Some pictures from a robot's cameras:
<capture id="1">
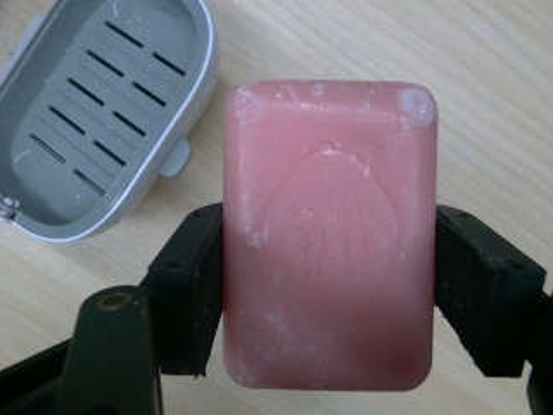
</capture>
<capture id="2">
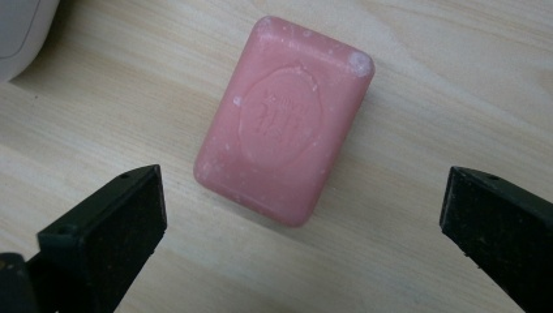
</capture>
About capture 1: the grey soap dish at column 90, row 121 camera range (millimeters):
182
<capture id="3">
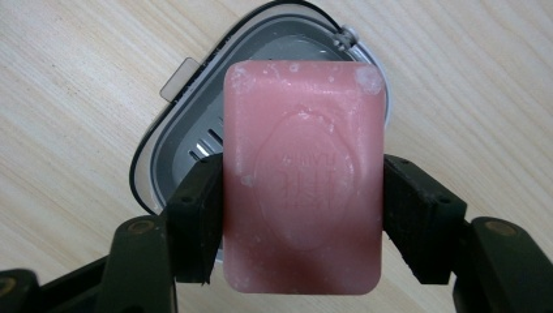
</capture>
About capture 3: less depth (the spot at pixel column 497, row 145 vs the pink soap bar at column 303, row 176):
pink soap bar at column 303, row 176
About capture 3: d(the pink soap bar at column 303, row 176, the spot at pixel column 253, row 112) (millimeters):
24
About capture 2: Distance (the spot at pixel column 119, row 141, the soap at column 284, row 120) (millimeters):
93
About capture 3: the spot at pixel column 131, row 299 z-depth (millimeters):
48
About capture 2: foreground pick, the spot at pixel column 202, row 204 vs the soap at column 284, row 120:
soap at column 284, row 120
